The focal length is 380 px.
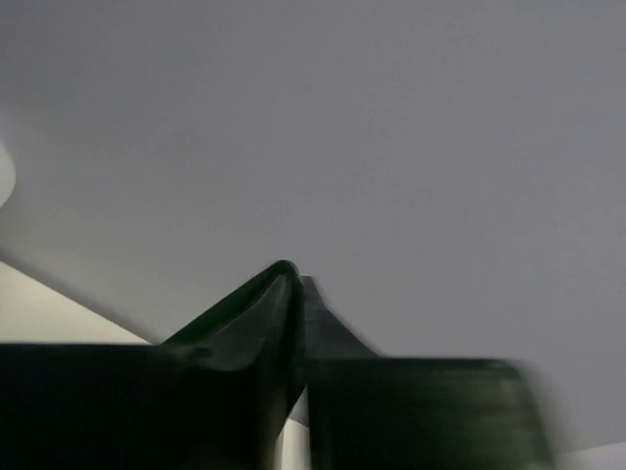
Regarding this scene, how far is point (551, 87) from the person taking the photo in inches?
8.48

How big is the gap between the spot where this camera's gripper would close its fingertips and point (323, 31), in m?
0.14

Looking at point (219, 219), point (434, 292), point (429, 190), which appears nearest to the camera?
point (429, 190)

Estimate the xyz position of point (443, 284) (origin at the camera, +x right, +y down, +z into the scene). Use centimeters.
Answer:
(11.5, 4.1, 33.2)

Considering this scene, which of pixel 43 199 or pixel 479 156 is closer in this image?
pixel 479 156

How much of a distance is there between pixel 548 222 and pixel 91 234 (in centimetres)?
35.3

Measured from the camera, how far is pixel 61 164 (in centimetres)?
26.2

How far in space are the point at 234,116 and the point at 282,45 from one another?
0.169ft

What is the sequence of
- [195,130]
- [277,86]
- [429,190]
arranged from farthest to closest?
[429,190], [195,130], [277,86]

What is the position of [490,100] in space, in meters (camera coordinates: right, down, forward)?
(0.104, -0.080, 0.222)

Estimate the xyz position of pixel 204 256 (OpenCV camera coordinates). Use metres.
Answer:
(-0.088, 0.015, 0.317)

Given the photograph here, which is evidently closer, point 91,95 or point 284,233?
point 91,95

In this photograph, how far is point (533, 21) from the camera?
19.3 cm

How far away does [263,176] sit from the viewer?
263 millimetres

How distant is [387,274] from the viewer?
1.068 ft

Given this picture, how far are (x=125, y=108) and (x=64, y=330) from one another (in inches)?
8.15

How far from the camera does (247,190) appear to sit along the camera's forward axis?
0.890 feet

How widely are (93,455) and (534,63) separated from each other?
0.821 feet

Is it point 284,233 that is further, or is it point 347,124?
point 284,233

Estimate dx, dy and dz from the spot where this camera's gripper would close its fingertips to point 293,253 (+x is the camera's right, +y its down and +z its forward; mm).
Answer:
(-8, -5, 163)

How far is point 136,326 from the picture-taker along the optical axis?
1.256 feet

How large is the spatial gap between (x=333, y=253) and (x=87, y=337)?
0.23 metres

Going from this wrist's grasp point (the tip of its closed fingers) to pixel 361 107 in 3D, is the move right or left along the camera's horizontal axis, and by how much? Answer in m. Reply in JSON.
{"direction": "right", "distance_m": 0.036}

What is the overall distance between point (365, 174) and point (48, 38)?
19.9 centimetres

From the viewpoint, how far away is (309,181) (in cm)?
26.4

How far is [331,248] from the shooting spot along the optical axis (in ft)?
1.01

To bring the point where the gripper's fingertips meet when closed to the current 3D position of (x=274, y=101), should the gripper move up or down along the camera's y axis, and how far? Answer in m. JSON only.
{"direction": "up", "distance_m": 0.098}
